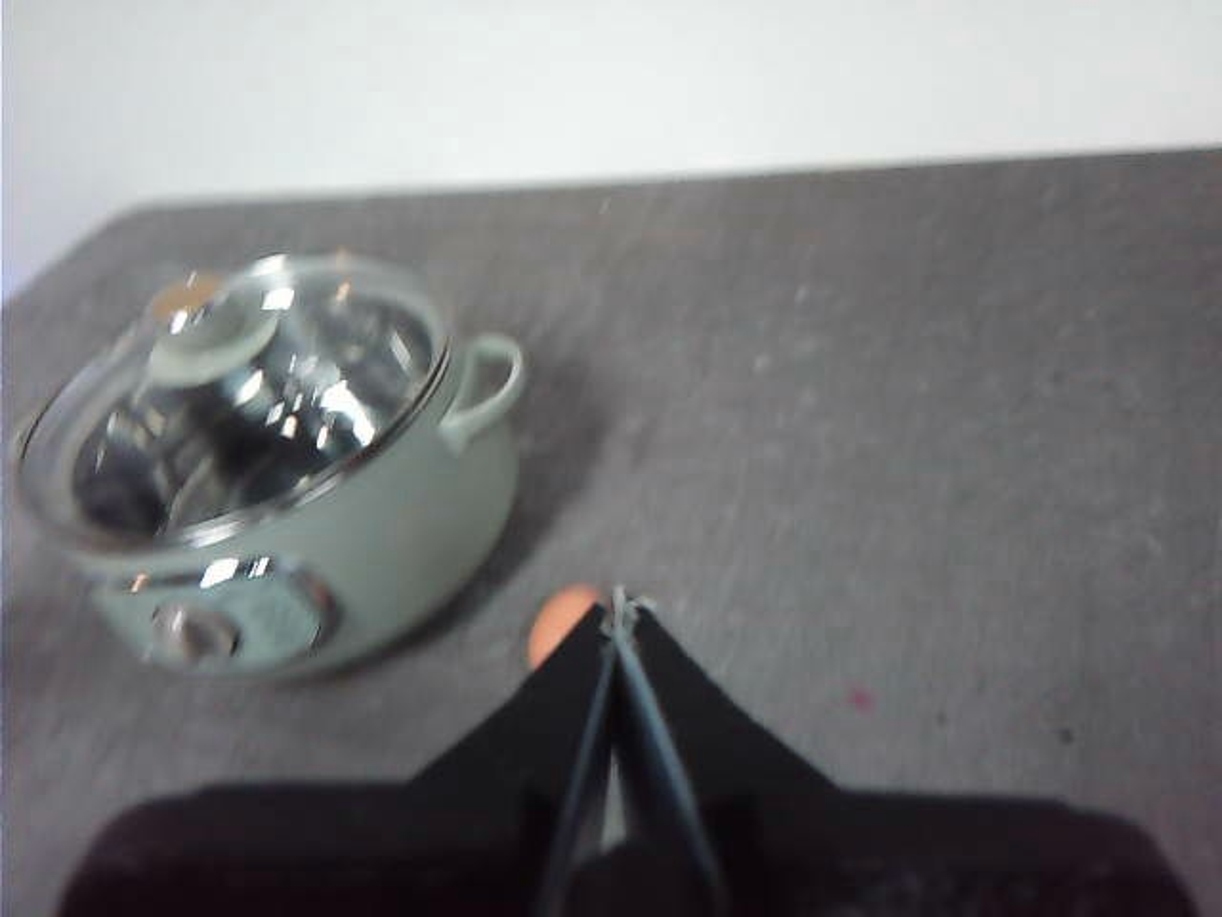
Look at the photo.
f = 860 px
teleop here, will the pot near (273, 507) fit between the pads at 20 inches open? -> Yes.
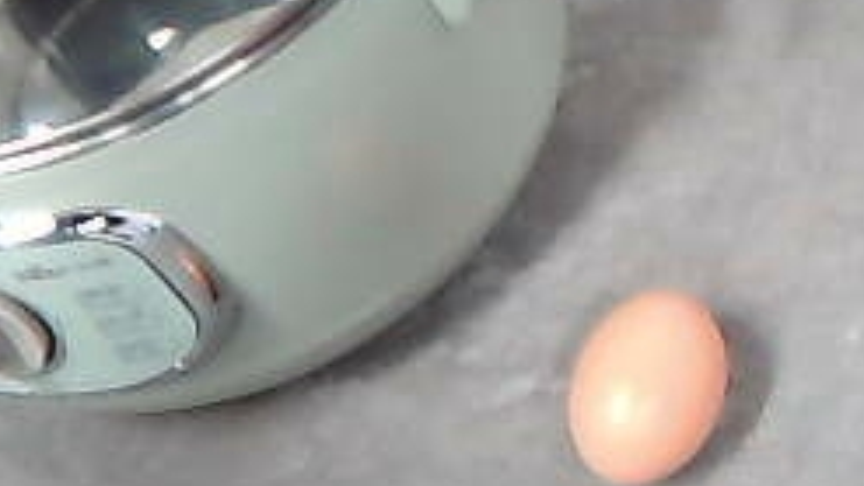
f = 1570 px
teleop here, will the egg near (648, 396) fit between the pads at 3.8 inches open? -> Yes.
